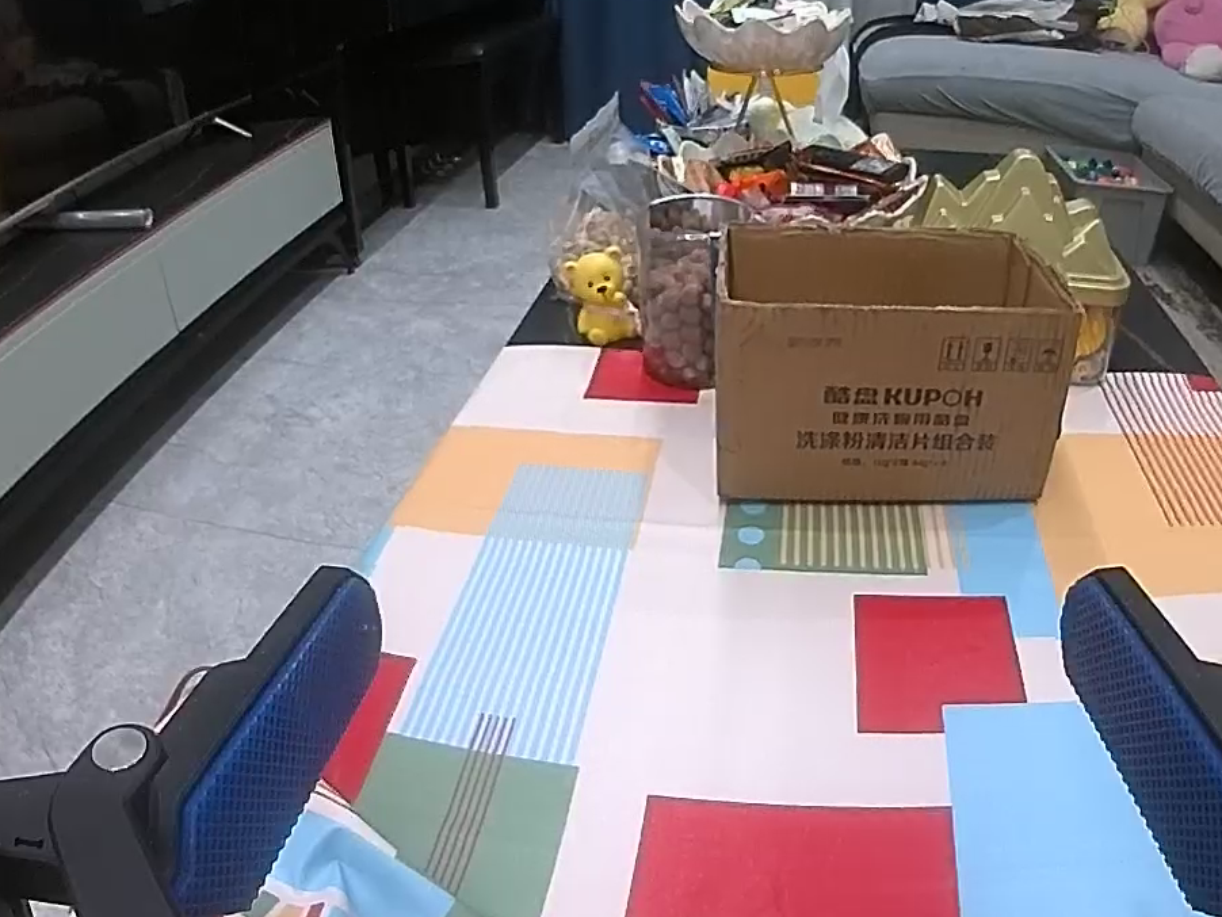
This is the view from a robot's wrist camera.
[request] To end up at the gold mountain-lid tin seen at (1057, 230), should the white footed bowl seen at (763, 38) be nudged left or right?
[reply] right
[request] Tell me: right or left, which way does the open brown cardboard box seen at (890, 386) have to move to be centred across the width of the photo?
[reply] left
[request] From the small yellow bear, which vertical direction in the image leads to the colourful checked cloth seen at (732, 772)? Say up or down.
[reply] down
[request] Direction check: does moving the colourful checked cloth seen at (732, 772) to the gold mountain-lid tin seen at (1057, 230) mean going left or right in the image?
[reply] right
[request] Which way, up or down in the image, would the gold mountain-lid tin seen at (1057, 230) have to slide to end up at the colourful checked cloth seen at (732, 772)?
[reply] down
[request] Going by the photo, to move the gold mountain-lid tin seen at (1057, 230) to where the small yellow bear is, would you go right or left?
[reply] left
